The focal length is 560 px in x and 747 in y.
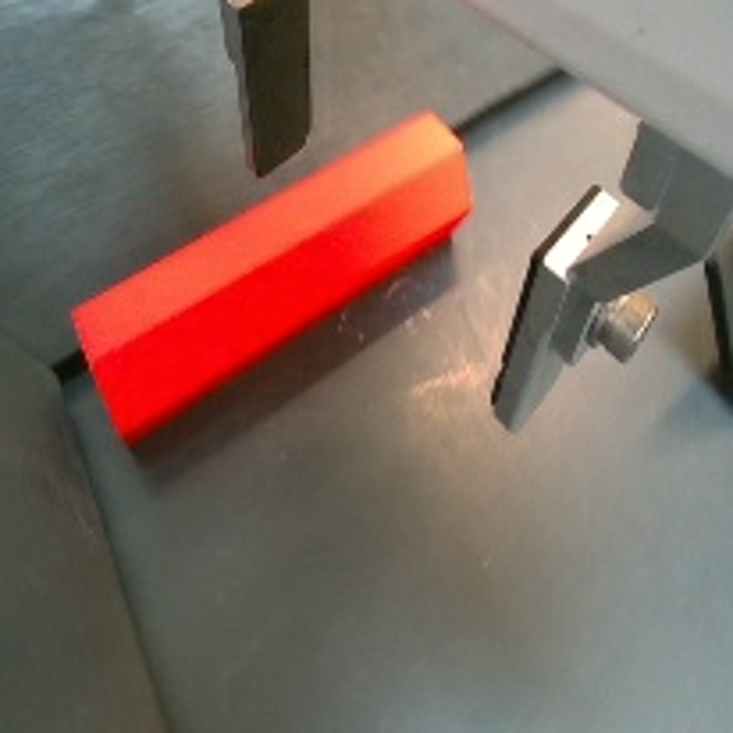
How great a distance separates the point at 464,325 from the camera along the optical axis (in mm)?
225

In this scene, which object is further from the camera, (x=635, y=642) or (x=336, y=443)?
(x=336, y=443)

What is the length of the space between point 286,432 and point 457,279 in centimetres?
8.9

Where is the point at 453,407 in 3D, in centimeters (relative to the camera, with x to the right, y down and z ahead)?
(3.2, 1.1, 20.6)

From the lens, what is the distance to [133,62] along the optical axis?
21.1 centimetres

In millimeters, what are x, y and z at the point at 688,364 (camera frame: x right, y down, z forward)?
(124, 0, 217)

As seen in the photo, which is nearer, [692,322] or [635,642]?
[635,642]

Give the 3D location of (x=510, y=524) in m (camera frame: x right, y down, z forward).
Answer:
(0.047, 0.039, 0.185)

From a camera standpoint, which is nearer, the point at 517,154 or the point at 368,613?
the point at 368,613

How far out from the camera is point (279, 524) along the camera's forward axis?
0.602 feet

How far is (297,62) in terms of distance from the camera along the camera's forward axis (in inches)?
6.22

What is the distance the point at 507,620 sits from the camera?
0.170m

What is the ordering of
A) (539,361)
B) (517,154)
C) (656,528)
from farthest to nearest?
(517,154) → (656,528) → (539,361)

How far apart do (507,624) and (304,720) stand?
0.209 ft

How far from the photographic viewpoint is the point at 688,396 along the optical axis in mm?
210

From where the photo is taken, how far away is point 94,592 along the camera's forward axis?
15.7cm

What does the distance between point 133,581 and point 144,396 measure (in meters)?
0.044

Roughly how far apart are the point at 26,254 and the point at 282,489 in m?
0.114

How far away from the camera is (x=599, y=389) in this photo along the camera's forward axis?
211mm

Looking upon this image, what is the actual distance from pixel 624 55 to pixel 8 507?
0.547 ft

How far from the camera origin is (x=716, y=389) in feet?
0.693

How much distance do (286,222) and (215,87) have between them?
62mm

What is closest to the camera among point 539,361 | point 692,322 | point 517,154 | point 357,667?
point 539,361
